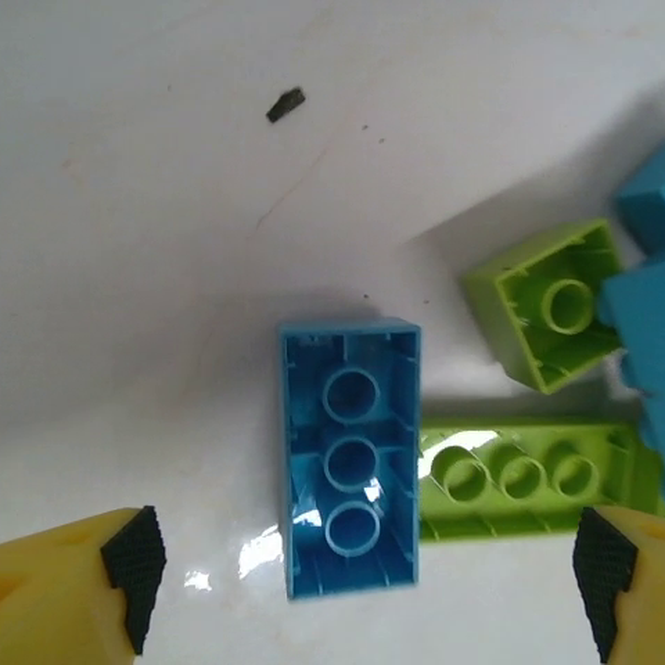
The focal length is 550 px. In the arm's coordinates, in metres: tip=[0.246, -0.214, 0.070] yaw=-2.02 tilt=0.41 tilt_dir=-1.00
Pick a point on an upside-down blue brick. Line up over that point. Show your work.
Upside-down blue brick: at (349, 475)
Where the gripper would land: (334, 469)
Gap right in the image ≈ 0.003 m
Gap up in the image ≈ -0.002 m
Image right, in the arm's axes = (cos(yaw), sin(yaw)) = (cos(-2.02), sin(-2.02)) = (-0.434, -0.901)
Image up, in the arm's axes = (-sin(yaw), cos(yaw)) = (0.901, -0.434)
Move = gap right × image right + gap up × image up = 0.003 × (-0.434, -0.901) + (-0.002) × (0.901, -0.434) = (-0.003, -0.002) m
New position = tip + move = (0.246, -0.214) + (-0.003, -0.002) = (0.243, -0.216) m
Distance to move = √((-0.003)² + (-0.002)²) = 0.004 m
Lined up before the move (within 0.02 m)? 0.004 < 0.02, so yes
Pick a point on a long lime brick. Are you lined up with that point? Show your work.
Long lime brick: at (529, 478)
Where the gripper would land: (334, 469)
Gap right in the image ≈ 0.057 m
Gap up in the image ≈ -0.012 m
Image right, in the arm's axes = (cos(yaw), sin(yaw)) = (cos(-2.02), sin(-2.02)) = (-0.434, -0.901)
Image up, in the arm's axes = (-sin(yaw), cos(yaw)) = (0.901, -0.434)
Move = gap right × image right + gap up × image up = 0.057 × (-0.434, -0.901) + (-0.012) × (0.901, -0.434) = (-0.036, -0.046) m
New position = tip + move = (0.246, -0.214) + (-0.036, -0.046) = (0.210, -0.260) m
Distance to move = √((-0.036)² + (-0.046)²) = 0.058 m
Lined up (within 0.02 m)? 0.058 ≥ 0.02, so no
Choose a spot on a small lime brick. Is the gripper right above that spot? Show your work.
Small lime brick: at (553, 299)
Where the gripper would land: (334, 469)
Gap right in the image ≈ 0.056 m
Gap up in the image ≈ 0.037 m
Image right, in the arm's axes = (cos(yaw), sin(yaw)) = (cos(-2.02), sin(-2.02)) = (-0.434, -0.901)
Image up, in the arm's axes = (-sin(yaw), cos(yaw)) = (0.901, -0.434)
Move = gap right × image right + gap up × image up = 0.056 × (-0.434, -0.901) + 0.037 × (0.901, -0.434) = (0.009, -0.067) m
New position = tip + move = (0.246, -0.214) + (0.009, -0.067) = (0.255, -0.281) m
Distance to move = √(0.009² + (-0.067)²) = 0.068 m
Lined up (within 0.02 m)? 0.068 ≥ 0.02, so no
